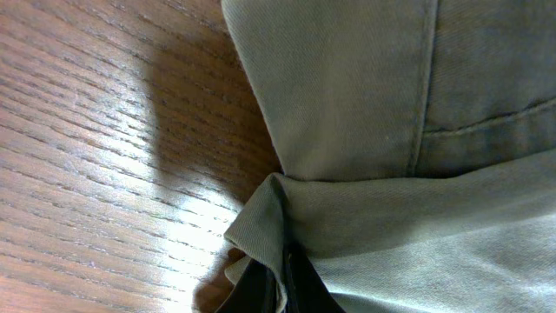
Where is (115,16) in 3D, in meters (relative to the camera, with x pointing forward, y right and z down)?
(0.065, -0.038, -0.033)

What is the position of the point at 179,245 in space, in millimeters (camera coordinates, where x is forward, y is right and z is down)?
(97, -35, 31)

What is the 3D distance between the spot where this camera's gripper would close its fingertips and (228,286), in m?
0.029

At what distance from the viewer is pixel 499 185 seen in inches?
3.23

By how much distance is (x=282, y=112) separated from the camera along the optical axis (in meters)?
0.076

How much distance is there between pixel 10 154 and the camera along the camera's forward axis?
0.076m

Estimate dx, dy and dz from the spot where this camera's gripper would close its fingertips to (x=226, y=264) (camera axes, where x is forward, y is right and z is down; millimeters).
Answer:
(8, -19, 6)

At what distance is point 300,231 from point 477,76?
0.215 feet

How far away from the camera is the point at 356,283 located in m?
0.102

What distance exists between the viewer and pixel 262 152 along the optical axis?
0.280 feet

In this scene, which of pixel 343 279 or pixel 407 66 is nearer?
pixel 407 66

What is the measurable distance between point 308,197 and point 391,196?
0.024 meters

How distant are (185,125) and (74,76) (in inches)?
1.13

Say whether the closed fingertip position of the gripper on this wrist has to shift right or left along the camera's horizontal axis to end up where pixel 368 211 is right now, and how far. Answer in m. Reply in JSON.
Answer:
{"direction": "right", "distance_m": 0.028}

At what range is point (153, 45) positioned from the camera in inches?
2.70

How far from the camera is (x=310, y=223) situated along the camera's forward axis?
0.088 metres

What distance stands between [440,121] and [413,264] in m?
0.052

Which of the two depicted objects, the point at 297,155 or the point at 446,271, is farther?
the point at 446,271

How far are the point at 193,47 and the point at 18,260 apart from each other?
0.091m

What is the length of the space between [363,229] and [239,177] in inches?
1.66

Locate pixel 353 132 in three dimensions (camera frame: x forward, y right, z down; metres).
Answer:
(0.078, 0.020, -0.007)

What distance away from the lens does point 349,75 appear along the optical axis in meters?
0.072

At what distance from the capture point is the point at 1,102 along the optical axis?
0.070m

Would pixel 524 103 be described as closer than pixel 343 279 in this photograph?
Yes
